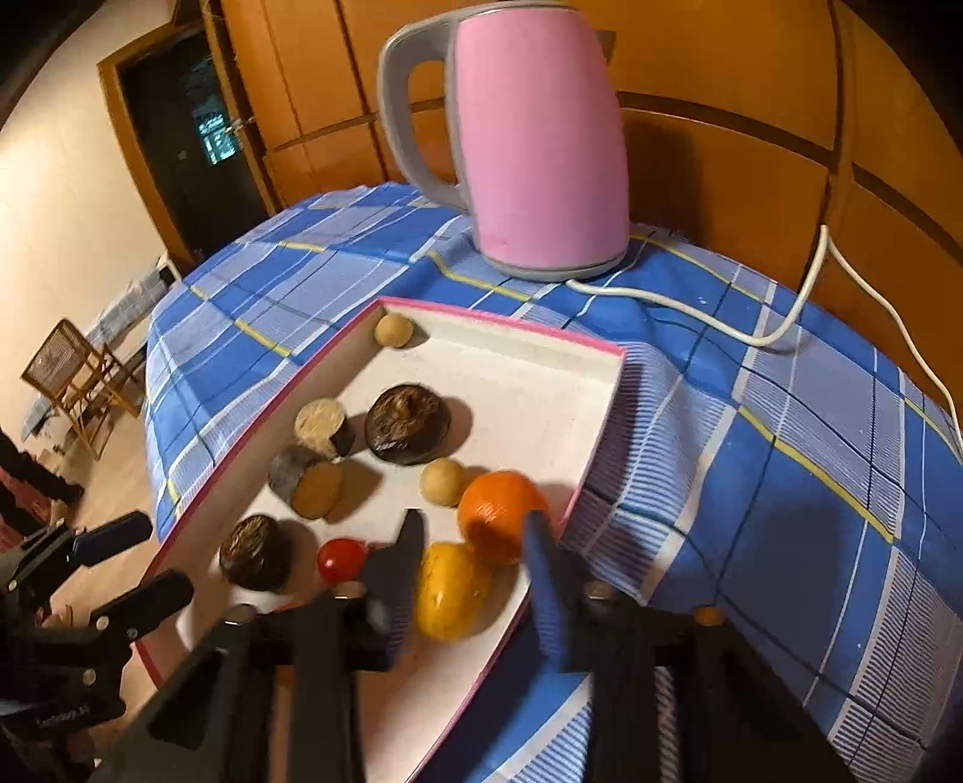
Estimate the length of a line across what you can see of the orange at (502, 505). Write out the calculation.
Physical size ≈ 3.7 cm
Endpoints: (477, 551), (521, 473)
Size in pixels = √((521 - 477)² + (551 - 473)²) = 90 px
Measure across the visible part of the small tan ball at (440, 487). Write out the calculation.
Physical size ≈ 2.3 cm
Endpoints: (436, 505), (449, 459)
Size in pixels = √((449 - 436)² + (505 - 459)²) = 48 px
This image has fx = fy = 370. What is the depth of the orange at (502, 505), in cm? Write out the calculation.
Depth = focal length × physical size / size in pixels = 370 × 3.7 / 90 = 15.2 cm
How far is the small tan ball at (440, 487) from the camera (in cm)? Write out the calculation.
Depth = focal length × physical size / size in pixels = 370 × 2.3 / 48 = 17.7 cm
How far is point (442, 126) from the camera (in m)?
0.47
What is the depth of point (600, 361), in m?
0.20
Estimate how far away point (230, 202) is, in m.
2.61
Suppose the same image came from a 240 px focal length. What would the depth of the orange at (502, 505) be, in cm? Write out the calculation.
Depth = focal length × physical size / size in pixels = 240 × 3.7 / 90 = 9.9 cm
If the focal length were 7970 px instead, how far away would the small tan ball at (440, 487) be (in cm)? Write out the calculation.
Depth = focal length × physical size / size in pixels = 7970 × 2.3 / 48 = 381.9 cm
